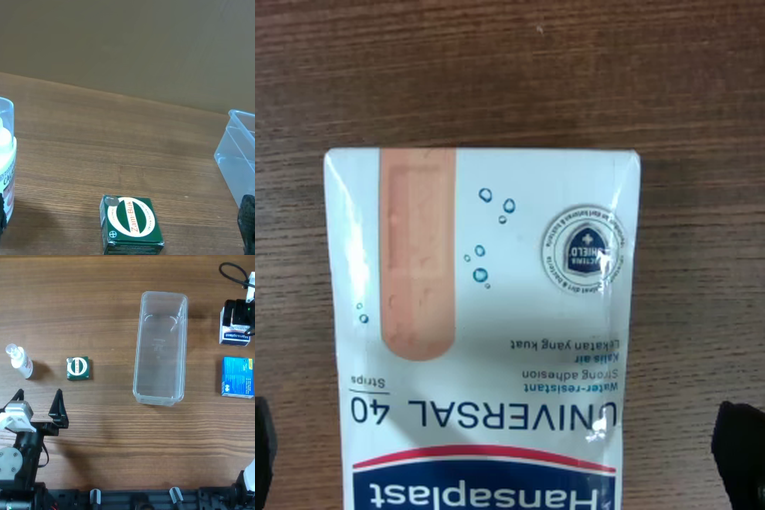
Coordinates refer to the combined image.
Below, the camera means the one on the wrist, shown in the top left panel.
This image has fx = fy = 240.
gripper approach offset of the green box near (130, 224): 0.115 meters
